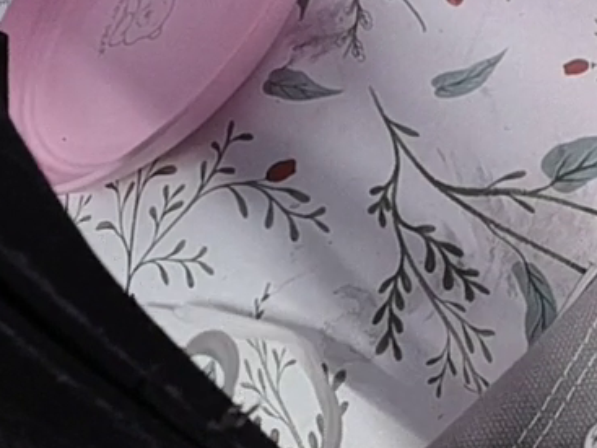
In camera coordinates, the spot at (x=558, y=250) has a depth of 13.7 centimeters.
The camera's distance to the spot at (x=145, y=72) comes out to 22.8 centimeters.
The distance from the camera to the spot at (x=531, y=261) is 13.9 centimeters.
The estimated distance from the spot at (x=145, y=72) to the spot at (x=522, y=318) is 17.9 centimeters.
